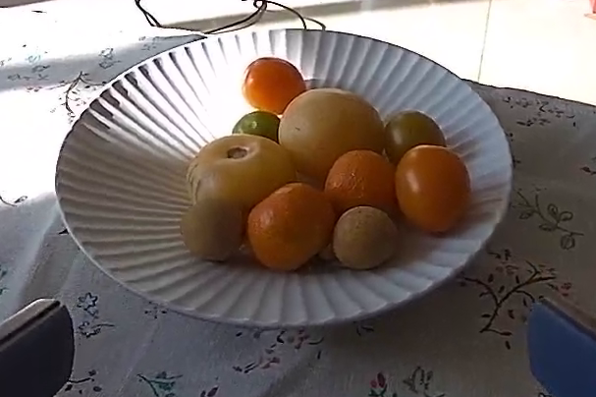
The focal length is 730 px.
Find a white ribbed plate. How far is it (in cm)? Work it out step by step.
Location: (129, 177)
Opposite edges: (54, 177), (514, 177)
Apparent span = 514 − 54 = 460 px
Real span ≈ 20.4 cm
Depth = focal length × real span / apparent span = 730 × 20.4 / 460 = 32.4 cm
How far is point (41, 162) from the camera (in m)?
0.378
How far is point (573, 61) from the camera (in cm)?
105.1
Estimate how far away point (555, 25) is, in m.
1.135
